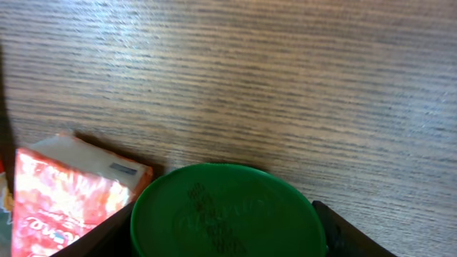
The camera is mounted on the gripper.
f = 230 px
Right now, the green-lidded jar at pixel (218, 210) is 2.2 centimetres from the gripper tips.
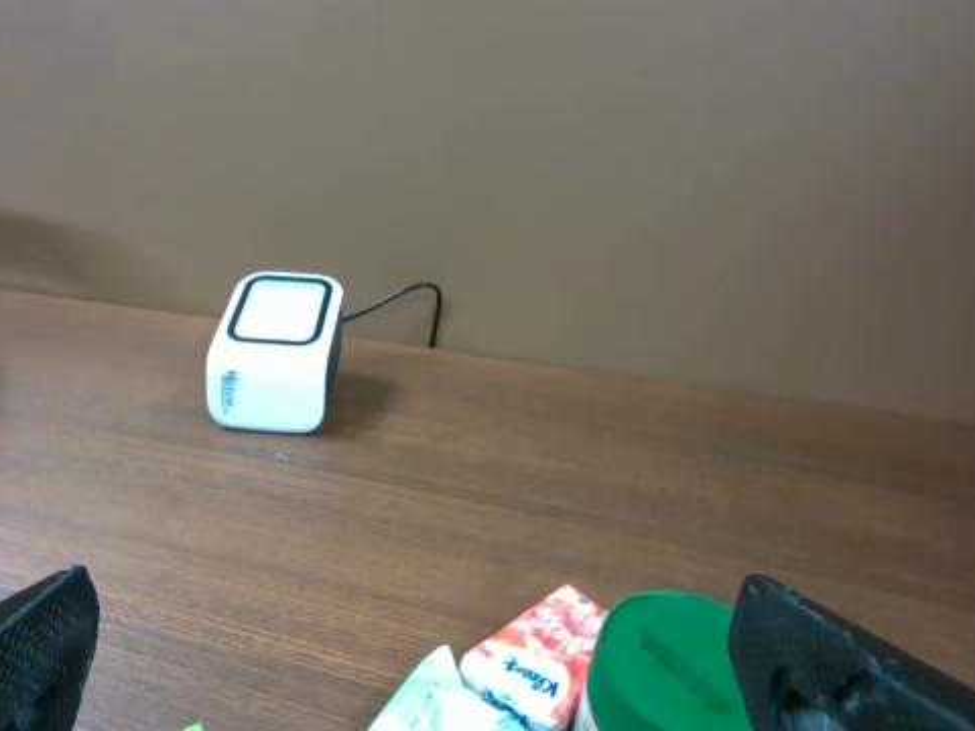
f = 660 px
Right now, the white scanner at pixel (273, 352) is 39.6 centimetres from the gripper tips.
